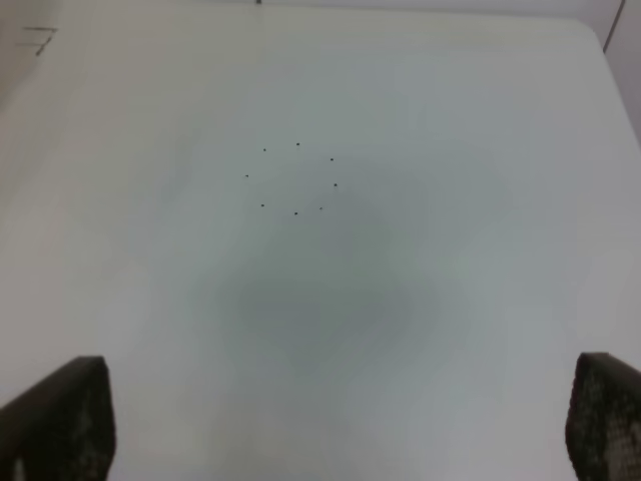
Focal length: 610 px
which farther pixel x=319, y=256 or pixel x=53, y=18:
Pixel x=53, y=18
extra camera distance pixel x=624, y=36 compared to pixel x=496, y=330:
25.5 cm
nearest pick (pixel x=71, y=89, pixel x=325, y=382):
Pixel x=325, y=382
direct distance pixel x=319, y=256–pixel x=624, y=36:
46.5 cm
